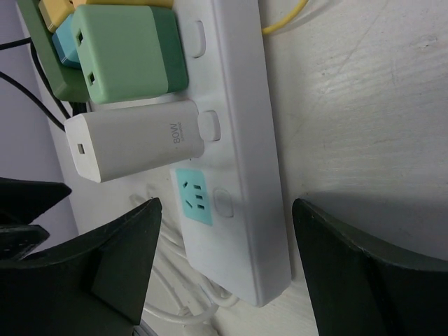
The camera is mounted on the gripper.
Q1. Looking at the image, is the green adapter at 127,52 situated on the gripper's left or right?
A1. left

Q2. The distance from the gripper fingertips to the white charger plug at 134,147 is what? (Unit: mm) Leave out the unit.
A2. 56

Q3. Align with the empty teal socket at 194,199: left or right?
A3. left

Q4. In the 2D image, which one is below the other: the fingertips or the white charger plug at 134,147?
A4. the fingertips

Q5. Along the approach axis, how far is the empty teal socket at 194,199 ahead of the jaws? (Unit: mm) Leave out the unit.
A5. 14

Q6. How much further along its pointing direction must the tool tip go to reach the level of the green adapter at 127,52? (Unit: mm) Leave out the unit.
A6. 43

